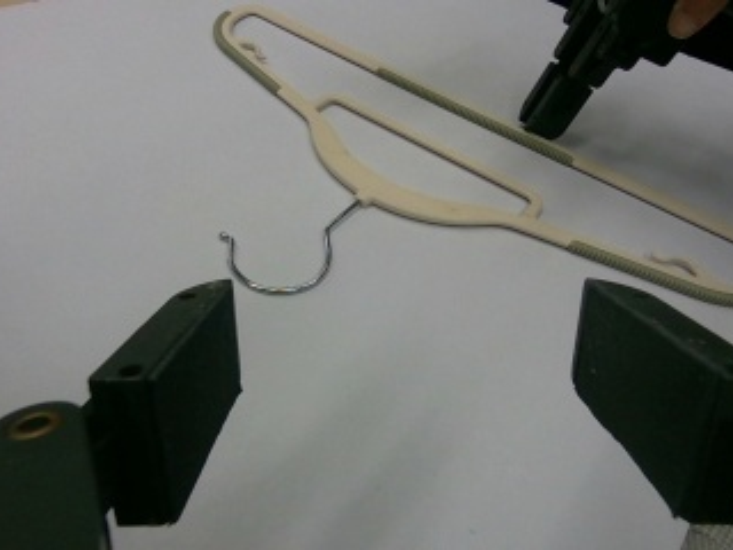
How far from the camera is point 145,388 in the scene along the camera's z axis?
66 mm

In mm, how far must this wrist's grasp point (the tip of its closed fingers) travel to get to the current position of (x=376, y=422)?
86

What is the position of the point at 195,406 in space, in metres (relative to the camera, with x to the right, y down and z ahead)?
(-0.027, 0.021, 0.079)

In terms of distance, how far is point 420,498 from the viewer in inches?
6.66

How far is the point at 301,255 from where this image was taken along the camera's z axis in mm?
234

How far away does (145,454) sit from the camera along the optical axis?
0.07 meters

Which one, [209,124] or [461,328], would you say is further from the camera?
[209,124]

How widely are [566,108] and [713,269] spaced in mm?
127

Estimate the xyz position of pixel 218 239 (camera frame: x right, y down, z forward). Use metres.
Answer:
(-0.069, -0.017, 0.234)

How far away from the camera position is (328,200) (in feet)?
0.86

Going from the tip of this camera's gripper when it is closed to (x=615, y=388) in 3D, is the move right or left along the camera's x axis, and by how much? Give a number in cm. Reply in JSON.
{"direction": "right", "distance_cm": 3.5}

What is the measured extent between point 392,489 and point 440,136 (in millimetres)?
221

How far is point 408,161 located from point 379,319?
119mm

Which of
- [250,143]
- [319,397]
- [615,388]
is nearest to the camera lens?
[615,388]

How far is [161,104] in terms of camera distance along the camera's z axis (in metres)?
0.30

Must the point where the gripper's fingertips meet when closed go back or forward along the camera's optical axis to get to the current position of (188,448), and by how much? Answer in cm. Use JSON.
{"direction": "back", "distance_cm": 3.7}

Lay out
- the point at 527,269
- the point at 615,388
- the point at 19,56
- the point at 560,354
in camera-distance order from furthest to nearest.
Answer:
the point at 19,56, the point at 527,269, the point at 560,354, the point at 615,388

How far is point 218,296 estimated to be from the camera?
0.09 metres

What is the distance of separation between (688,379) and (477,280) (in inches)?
6.60

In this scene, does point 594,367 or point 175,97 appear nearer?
point 594,367

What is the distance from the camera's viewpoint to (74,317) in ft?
0.65

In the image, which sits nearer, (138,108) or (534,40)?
(138,108)

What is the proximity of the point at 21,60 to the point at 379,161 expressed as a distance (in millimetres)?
235

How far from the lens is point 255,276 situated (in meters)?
0.22

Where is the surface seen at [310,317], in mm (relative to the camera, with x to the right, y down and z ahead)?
(-24, 18, 212)

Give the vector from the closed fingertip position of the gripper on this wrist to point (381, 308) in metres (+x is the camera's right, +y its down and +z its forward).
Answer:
(-0.004, 0.007, 0.107)

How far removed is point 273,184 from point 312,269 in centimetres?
6.3
